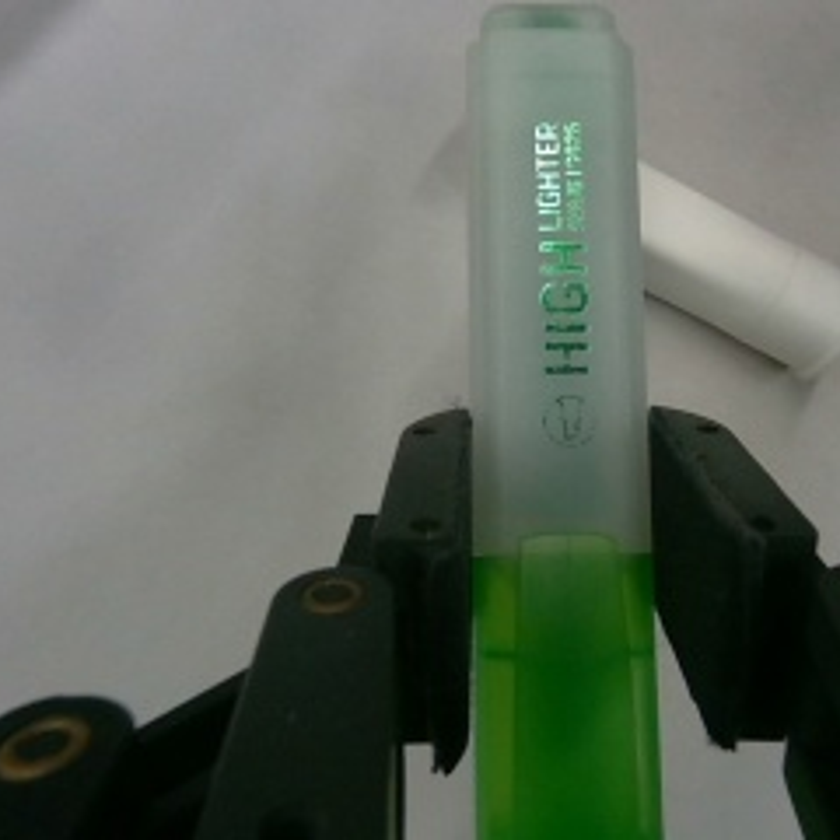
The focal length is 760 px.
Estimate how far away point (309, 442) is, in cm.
16.0
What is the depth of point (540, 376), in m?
0.09
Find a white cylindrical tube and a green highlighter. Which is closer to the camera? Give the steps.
White cylindrical tube: pixel (726, 271), depth ≈ 16.3 cm
Green highlighter: pixel (565, 652), depth ≈ 8.1 cm
Compare the depths: 8.1 < 16.3
Closer: green highlighter
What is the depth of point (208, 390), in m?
0.16
